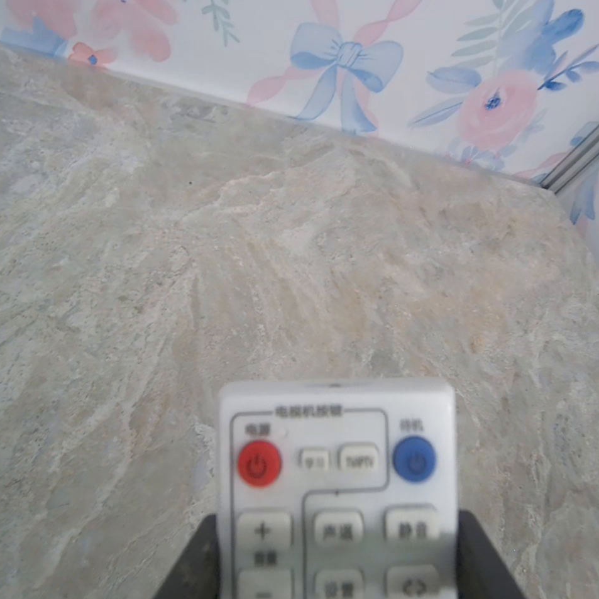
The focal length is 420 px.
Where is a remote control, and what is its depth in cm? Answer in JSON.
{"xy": [335, 483], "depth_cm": 8.4}
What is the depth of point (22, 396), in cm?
24.6
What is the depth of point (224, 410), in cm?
8.4
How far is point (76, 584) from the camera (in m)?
0.22
